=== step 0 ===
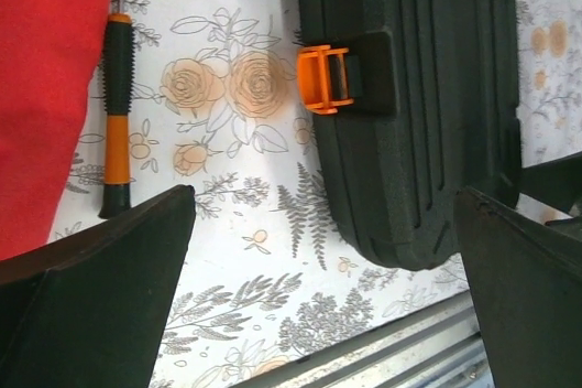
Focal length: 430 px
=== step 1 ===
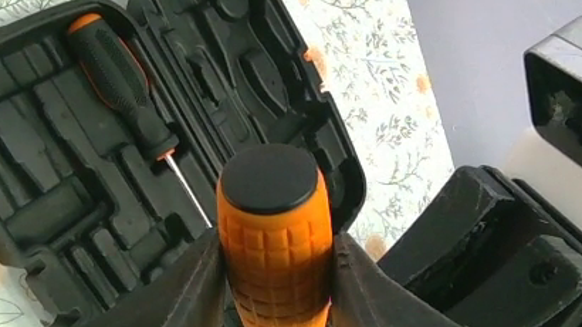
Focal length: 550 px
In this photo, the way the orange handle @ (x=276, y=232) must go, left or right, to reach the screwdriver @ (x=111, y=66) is left.
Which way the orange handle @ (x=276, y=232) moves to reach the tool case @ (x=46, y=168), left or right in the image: left.
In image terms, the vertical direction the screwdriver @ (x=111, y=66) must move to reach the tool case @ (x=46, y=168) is down.
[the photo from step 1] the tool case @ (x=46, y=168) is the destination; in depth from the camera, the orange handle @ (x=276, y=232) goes farther
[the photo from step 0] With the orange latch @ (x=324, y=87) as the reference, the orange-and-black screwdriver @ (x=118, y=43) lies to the left in the picture.
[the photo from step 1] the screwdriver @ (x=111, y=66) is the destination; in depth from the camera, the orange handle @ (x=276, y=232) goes farther
